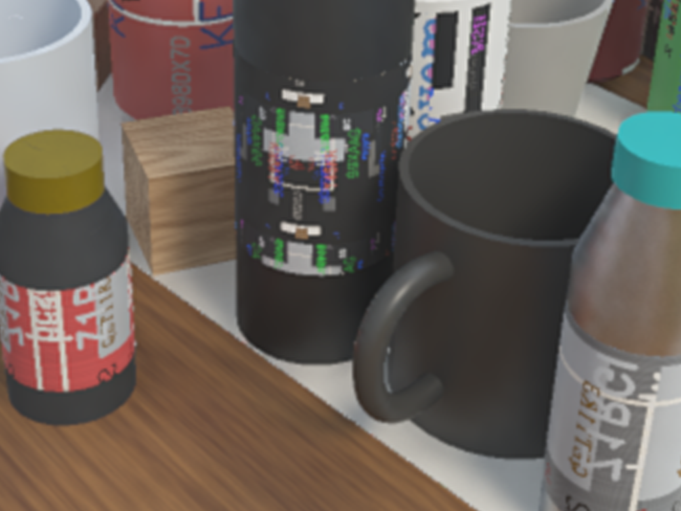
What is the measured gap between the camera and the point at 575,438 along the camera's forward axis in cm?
40.8

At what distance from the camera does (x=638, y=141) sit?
0.36 metres

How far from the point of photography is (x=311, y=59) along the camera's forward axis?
43.5 cm

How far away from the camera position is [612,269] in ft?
1.23

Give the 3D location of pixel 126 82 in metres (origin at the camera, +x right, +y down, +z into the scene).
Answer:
(-0.095, -0.078, 0.629)

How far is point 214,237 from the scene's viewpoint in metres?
0.55

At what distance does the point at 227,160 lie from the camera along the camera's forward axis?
1.754 ft

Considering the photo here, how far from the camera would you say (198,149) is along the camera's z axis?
0.54m

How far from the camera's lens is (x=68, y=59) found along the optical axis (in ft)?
1.59
